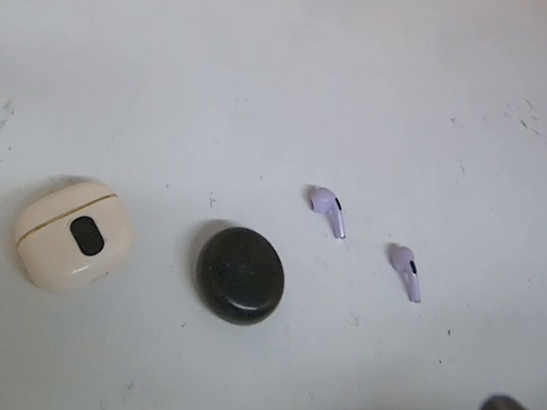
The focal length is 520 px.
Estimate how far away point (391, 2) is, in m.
0.53
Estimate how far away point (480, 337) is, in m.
0.34
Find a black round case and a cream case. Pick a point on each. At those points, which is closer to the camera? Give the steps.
Black round case: pixel (239, 264), depth ≈ 27.7 cm
Cream case: pixel (72, 234), depth ≈ 24.5 cm
Compare the depths: 24.5 < 27.7
Closer to the camera: cream case
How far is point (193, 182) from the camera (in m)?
0.32
